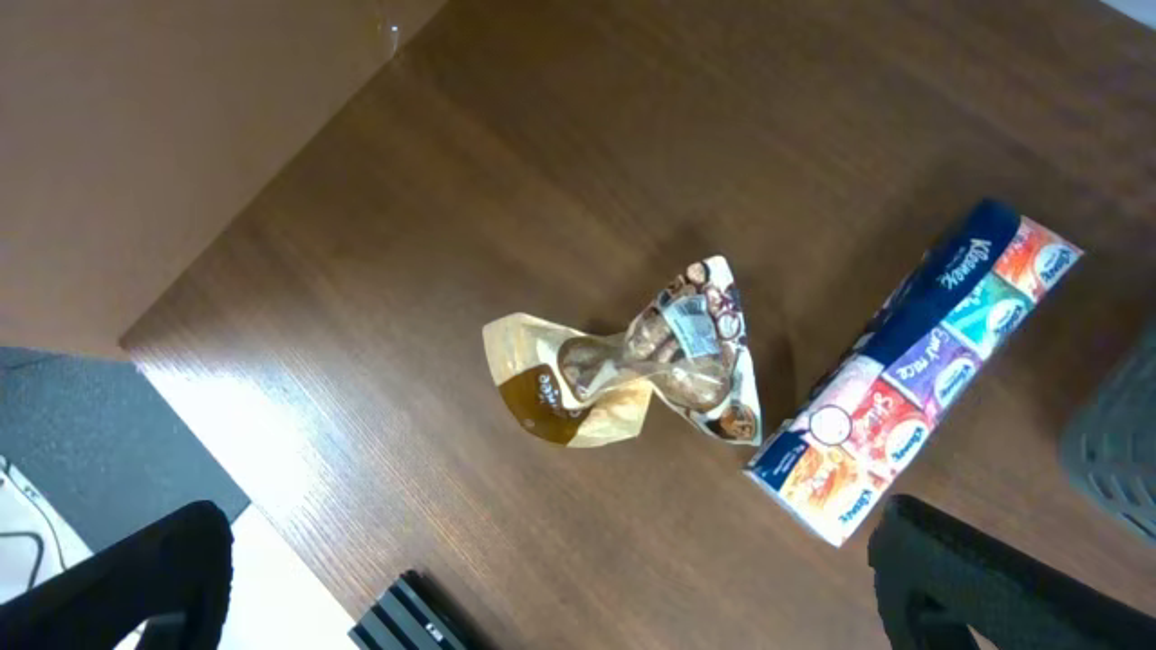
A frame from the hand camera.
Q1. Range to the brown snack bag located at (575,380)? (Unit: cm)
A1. 44.2 cm

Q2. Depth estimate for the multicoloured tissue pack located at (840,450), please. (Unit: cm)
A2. 39.7 cm

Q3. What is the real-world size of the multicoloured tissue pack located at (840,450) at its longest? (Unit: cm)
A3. 26.5 cm

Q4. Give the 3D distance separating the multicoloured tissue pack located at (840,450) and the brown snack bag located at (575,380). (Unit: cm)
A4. 19.1 cm

